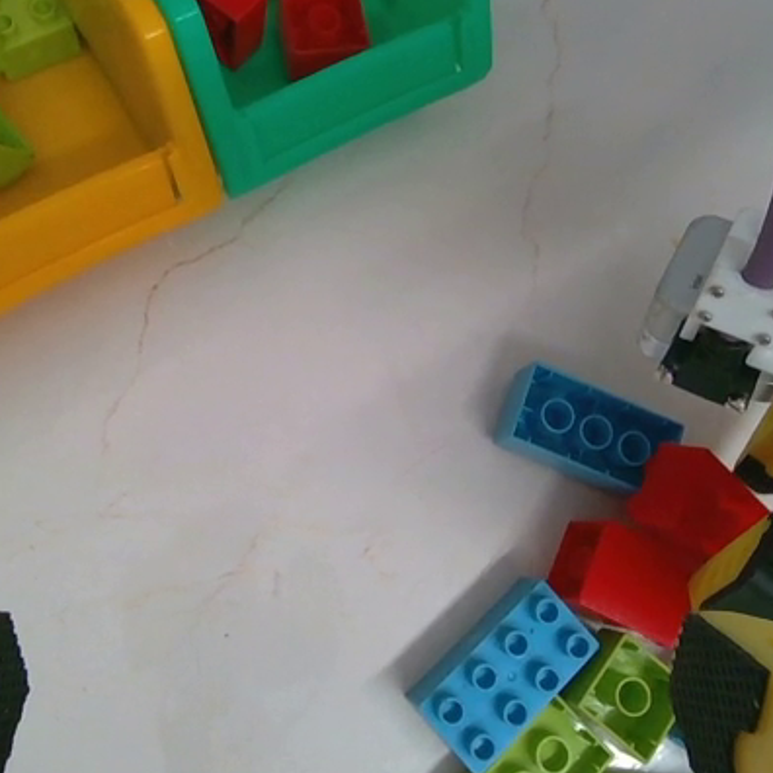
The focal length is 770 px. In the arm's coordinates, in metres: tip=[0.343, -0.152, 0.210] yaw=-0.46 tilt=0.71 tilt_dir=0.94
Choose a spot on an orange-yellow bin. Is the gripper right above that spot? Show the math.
Orange-yellow bin: pixel (18, 233)
Spot straight below the gripper: (266, 595)
Offset right in the picture ≈ -0.085 m
Offset up in the picture ≈ 0.117 m
Picture right, in the arm's axes = (cos(yaw), sin(yaw)) = (cos(-0.46), sin(-0.46)) = (0.896, -0.444)
Picture up, in the arm's axes = (-sin(yaw), cos(yaw)) = (0.444, 0.896)
Move = offset right * picture right + offset up * picture up = -0.085 * (0.896, -0.444) + 0.117 * (0.444, 0.896) = (-0.024, 0.143) m
Target = tip + move = (0.343, -0.152) + (-0.024, 0.143) = (0.319, -0.009) m
Length of the move = sqrt((-0.024)^2 + 0.143^2) = 0.145 m
Lined up (within 0.02 m)? 0.145 >= 0.02, so no
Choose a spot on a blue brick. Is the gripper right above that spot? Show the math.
Blue brick: pixel (526, 672)
Spot straight below the gripper: (266, 595)
Offset right in the picture ≈ 0.090 m
Offset up in the picture ≈ -0.026 m
Picture right, in the arm's axes = (cos(yaw), sin(yaw)) = (cos(-0.46), sin(-0.46)) = (0.896, -0.444)
Picture up, in the arm's axes = (-sin(yaw), cos(yaw)) = (0.444, 0.896)
Move = offset right * picture right + offset up * picture up = 0.090 * (0.896, -0.444) + (-0.026) * (0.444, 0.896) = (0.069, -0.063) m
Target = tip + move = (0.343, -0.152) + (0.069, -0.063) = (0.412, -0.215) m
Length of the move = sqrt(0.069^2 + (-0.063)^2) = 0.093 m
Lined up (within 0.02 m)? 0.093 >= 0.02, so no
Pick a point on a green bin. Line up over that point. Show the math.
Green bin: pixel (350, 116)
Spot straight below the gripper: (266, 595)
Offset right in the picture ≈ 0.027 m
Offset up in the picture ≈ 0.173 m
Picture right, in the arm's axes = (cos(yaw), sin(yaw)) = (cos(-0.46), sin(-0.46)) = (0.896, -0.444)
Picture up, in the arm's axes = (-sin(yaw), cos(yaw)) = (0.444, 0.896)
Move = offset right * picture right + offset up * picture up = 0.027 * (0.896, -0.444) + 0.173 * (0.444, 0.896) = (0.101, 0.143) m
Target = tip + move = (0.343, -0.152) + (0.101, 0.143) = (0.444, -0.009) m
Length of the move = sqrt(0.101^2 + 0.143^2) = 0.175 m
Lined up already (within 0.02 m)? 0.175 >= 0.02, so no
